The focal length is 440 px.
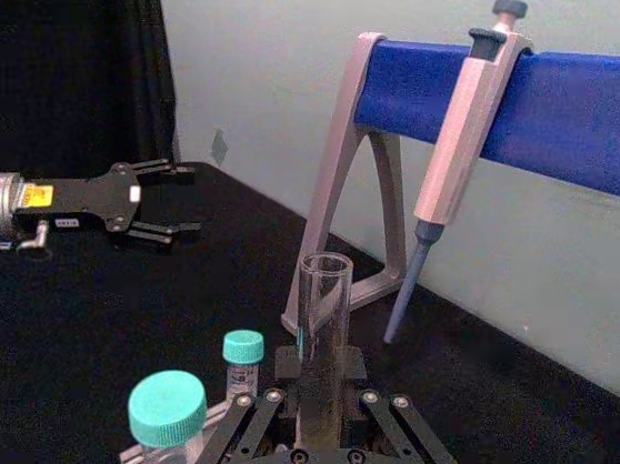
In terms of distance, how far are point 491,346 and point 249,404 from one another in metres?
0.35

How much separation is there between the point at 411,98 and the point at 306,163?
0.33 meters

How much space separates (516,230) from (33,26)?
852mm

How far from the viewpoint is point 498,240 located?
16.78 inches

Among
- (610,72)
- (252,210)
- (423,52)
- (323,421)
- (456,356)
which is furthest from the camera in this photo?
(252,210)

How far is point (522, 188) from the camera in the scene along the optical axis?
39.3 cm

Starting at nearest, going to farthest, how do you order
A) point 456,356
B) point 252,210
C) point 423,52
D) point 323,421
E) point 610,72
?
point 323,421
point 610,72
point 423,52
point 456,356
point 252,210

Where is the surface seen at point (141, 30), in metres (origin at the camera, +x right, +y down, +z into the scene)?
(-0.341, -0.409, 0.862)

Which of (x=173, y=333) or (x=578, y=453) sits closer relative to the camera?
(x=578, y=453)

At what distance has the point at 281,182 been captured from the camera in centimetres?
70.2

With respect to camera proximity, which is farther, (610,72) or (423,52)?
(423,52)

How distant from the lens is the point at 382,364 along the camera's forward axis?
0.40m

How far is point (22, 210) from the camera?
34.6 centimetres

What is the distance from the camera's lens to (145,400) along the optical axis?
196 millimetres

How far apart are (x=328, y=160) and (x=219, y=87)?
0.48 m

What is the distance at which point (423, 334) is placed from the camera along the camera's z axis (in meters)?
0.43

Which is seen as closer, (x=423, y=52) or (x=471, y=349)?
(x=423, y=52)

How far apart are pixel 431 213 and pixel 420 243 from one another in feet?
0.09

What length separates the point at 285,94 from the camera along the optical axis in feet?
2.08

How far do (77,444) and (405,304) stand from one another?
0.25 metres

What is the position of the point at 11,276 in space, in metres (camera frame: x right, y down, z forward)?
(-0.345, 0.052, 0.495)

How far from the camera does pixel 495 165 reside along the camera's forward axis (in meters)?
0.41

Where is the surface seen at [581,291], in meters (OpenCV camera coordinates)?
(0.232, 0.051, 0.378)
